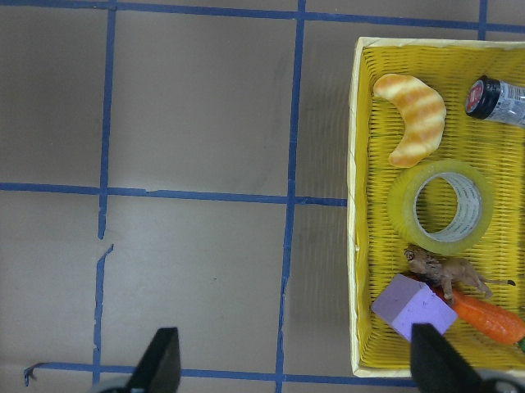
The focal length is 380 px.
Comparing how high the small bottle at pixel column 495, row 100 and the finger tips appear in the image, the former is higher.
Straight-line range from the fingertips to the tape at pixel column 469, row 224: 37 centimeters.
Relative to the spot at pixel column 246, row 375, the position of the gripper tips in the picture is higher.
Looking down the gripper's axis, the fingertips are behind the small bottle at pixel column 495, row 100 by 29 centimeters.
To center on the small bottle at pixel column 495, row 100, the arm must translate right.
